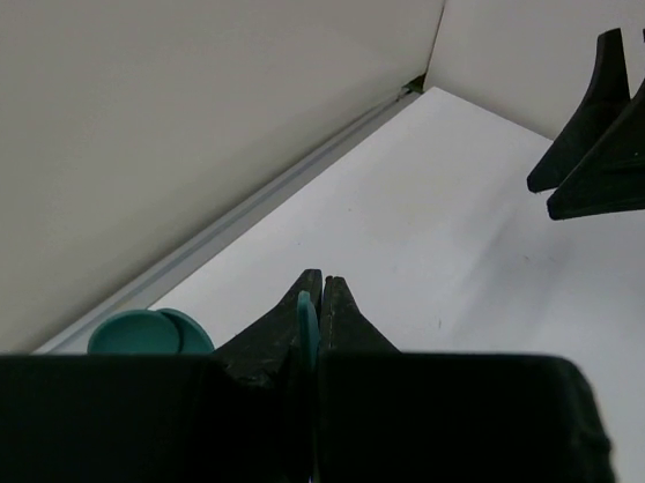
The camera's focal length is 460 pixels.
[INFO] the slim teal utensil near (306, 321) camera distance: 0.106 m
[INFO] the spot at (212, 117)-the spot at (464, 31) closer to camera: The spot at (212, 117)
[INFO] the slim teal utensil near (306, 321) to the spot at (464, 31) dist: 0.793 m
